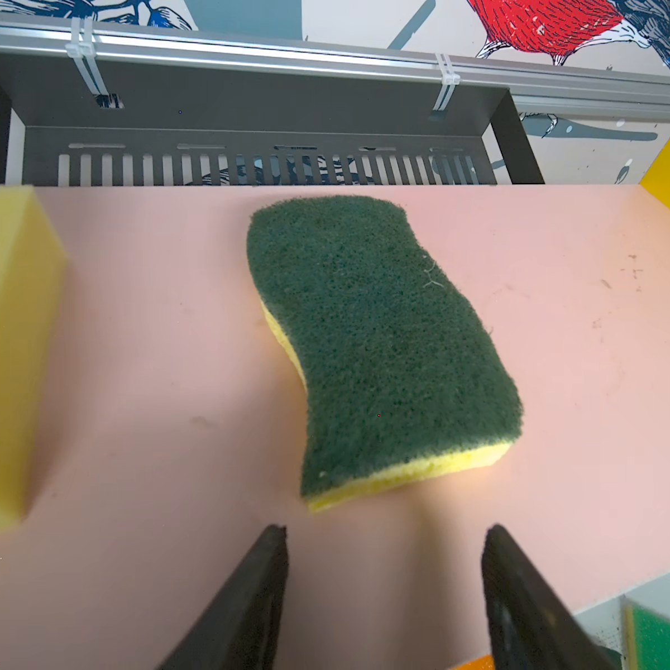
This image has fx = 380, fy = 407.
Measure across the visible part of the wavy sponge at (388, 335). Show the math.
Real size ≈ 6.4 cm
Opposite edges: (290, 358), (476, 316)
Size in pixels = √((476 − 290)² + (358 − 316)²) = 191 px
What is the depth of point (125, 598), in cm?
8.8
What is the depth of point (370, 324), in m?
0.118
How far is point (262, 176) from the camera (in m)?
0.328
